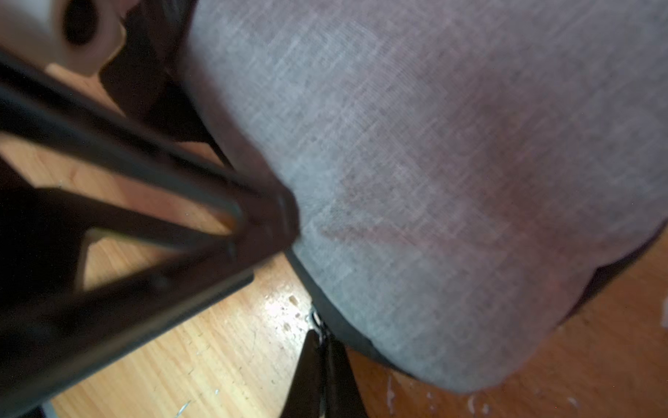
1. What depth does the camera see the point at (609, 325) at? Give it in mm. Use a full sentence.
The point at (609, 325) appears at a camera distance of 85 mm.
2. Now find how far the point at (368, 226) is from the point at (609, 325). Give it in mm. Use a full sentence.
In the real scene, the point at (609, 325) and the point at (368, 226) are separated by 88 mm, point to point.
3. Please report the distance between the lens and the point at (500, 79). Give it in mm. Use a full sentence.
The distance from the camera to the point at (500, 79) comes out to 68 mm.
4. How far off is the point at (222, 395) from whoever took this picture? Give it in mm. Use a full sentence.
From the lens, the point at (222, 395) is about 117 mm away.
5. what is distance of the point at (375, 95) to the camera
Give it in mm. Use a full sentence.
The estimated depth of the point at (375, 95) from the camera is 69 mm.
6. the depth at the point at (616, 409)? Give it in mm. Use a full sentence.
From the viewpoint of this photo, the point at (616, 409) is 83 mm away.
